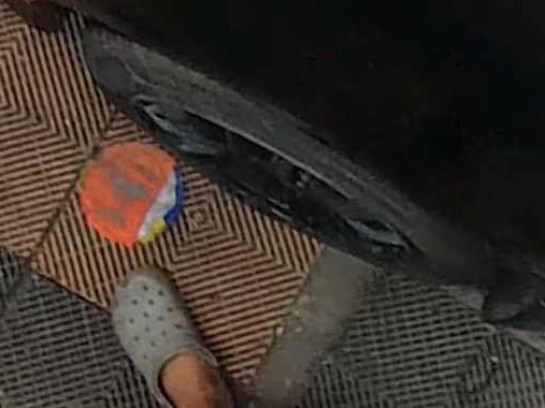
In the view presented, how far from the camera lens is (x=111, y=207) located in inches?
47.69

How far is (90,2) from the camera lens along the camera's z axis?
0.63 meters

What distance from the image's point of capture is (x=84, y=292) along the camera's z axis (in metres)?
1.20

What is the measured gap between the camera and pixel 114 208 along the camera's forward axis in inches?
47.69

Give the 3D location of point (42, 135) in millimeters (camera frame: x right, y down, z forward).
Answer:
(-377, -112, 1217)

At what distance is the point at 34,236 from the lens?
1199 millimetres

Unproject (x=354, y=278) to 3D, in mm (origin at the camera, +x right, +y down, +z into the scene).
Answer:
(136, 124, 1256)

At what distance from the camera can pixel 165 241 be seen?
3.988 ft

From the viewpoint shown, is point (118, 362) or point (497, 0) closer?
point (497, 0)

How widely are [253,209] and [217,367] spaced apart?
0.26 m

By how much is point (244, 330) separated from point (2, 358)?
1.280 feet

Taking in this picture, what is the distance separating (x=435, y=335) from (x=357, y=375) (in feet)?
0.48

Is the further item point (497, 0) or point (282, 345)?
point (282, 345)

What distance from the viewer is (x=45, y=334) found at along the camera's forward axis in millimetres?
1186

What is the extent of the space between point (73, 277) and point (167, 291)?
0.16m

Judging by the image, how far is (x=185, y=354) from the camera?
1122 millimetres

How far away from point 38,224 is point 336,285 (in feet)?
1.64

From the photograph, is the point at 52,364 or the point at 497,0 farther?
the point at 52,364

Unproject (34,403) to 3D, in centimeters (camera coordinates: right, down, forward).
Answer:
(-37.7, 31.7, 117.9)

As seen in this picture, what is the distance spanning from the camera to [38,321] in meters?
1.19

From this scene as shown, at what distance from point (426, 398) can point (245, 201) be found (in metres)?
0.44
